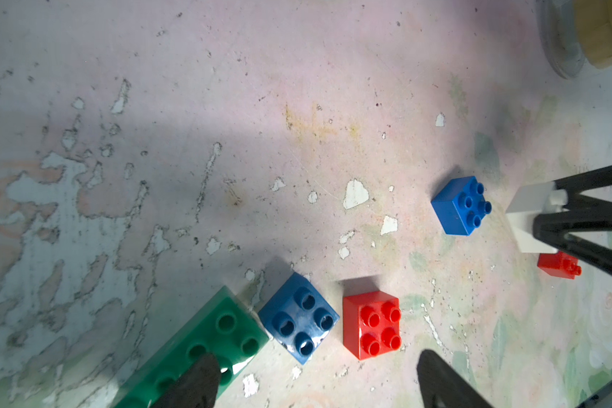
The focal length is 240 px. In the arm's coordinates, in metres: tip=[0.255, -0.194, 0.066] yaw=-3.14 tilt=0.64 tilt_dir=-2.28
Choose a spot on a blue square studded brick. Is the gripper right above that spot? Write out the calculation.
Blue square studded brick: pixel (297, 316)
Where the gripper would land: (291, 323)
Offset right in the image ≈ 0.004 m
Offset up in the image ≈ 0.001 m
Image right, in the arm's axes = (cos(yaw), sin(yaw)) = (cos(-3.14), sin(-3.14)) = (-1.000, -0.002)
Image up, in the arm's axes = (-sin(yaw), cos(yaw)) = (0.002, -1.000)
Move = offset right * image right + offset up * image up = 0.004 * (-1.000, -0.002) + 0.001 * (0.002, -1.000) = (-0.004, -0.001) m
Goal = tip + move = (0.255, -0.194) + (-0.004, -0.001) = (0.251, -0.195) m
Length of the move = sqrt((-0.004)^2 + (-0.001)^2) = 0.004 m
Lined up (within 0.02 m)? 0.004 < 0.02, so yes
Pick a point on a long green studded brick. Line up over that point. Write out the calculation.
Long green studded brick: pixel (220, 331)
Where the gripper would land: (291, 323)
Offset right in the image ≈ -0.034 m
Offset up in the image ≈ 0.003 m
Image right, in the arm's axes = (cos(yaw), sin(yaw)) = (cos(-3.14), sin(-3.14)) = (-1.000, -0.002)
Image up, in the arm's axes = (-sin(yaw), cos(yaw)) = (0.002, -1.000)
Move = offset right * image right + offset up * image up = -0.034 * (-1.000, -0.002) + 0.003 * (0.002, -1.000) = (0.034, -0.003) m
Goal = tip + move = (0.255, -0.194) + (0.034, -0.003) = (0.289, -0.197) m
Length of the move = sqrt(0.034^2 + (-0.003)^2) = 0.034 m
Lined up before the move (within 0.02 m)? 0.034 >= 0.02, so no
